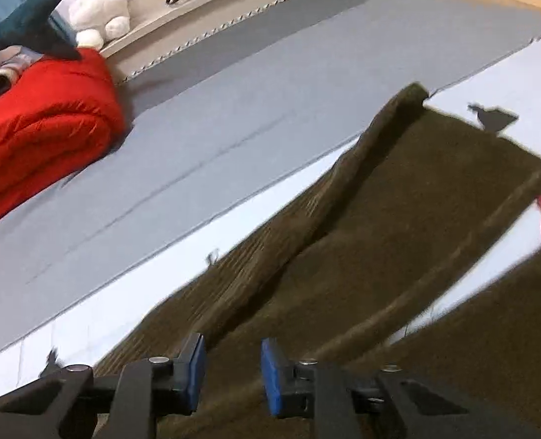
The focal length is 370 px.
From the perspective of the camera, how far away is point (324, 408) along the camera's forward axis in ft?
0.232

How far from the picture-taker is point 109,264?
0.448 m

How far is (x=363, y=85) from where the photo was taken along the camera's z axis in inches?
20.43

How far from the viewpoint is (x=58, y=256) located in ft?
1.705

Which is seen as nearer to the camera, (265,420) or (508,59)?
(265,420)

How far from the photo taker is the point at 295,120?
0.516 m

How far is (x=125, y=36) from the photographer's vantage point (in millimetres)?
1084

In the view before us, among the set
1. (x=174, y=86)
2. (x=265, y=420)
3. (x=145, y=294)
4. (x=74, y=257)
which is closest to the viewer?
(x=265, y=420)

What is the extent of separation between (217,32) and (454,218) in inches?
42.65

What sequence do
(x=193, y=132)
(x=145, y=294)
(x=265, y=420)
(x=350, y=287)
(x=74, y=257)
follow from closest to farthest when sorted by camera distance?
(x=265, y=420) → (x=350, y=287) → (x=145, y=294) → (x=74, y=257) → (x=193, y=132)

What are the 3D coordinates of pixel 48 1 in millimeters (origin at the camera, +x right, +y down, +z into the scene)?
(-479, -512, 620)

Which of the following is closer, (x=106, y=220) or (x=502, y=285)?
(x=502, y=285)

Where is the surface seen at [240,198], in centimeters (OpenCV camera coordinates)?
(-3.5, -2.5, 43.8)

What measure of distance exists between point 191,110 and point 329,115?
321 millimetres

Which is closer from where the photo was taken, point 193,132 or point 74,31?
point 193,132

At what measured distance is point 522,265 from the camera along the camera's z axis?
0.242 meters

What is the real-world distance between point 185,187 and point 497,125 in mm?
411

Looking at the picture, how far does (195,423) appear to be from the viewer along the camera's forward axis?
0.809 feet

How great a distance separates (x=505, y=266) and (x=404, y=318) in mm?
97

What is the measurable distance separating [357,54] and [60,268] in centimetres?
60.6

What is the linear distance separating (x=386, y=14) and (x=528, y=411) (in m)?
0.794

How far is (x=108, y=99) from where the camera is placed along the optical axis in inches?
28.76

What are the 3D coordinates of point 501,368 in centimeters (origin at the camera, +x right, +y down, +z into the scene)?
(15.8, 9.3, 19.8)
